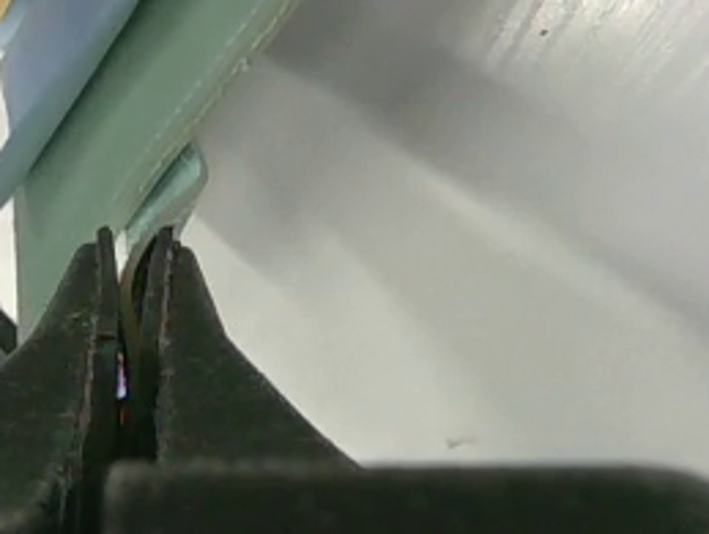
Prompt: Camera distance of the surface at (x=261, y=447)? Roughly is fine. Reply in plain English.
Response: Maybe 82 mm.

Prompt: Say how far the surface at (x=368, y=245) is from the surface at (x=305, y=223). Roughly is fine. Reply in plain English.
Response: Best guess: 14 mm.

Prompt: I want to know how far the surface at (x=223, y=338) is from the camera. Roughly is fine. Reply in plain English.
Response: Somewhere near 108 mm.

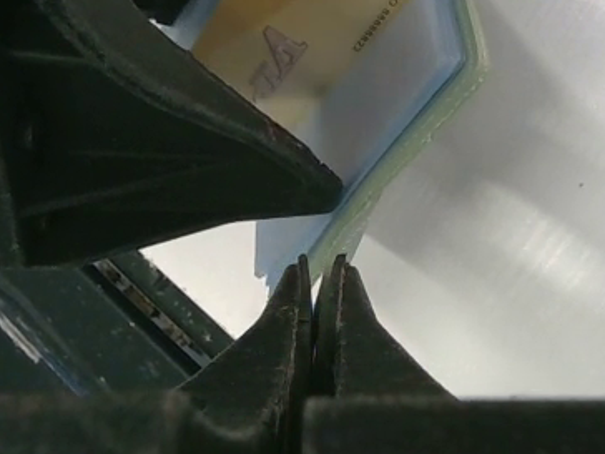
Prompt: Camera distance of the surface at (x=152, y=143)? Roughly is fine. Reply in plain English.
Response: Maybe 142 mm.

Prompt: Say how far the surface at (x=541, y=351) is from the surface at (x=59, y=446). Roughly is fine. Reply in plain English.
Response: Best guess: 209 mm.

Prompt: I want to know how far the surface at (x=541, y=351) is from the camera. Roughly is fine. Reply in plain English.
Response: Somewhere near 218 mm.

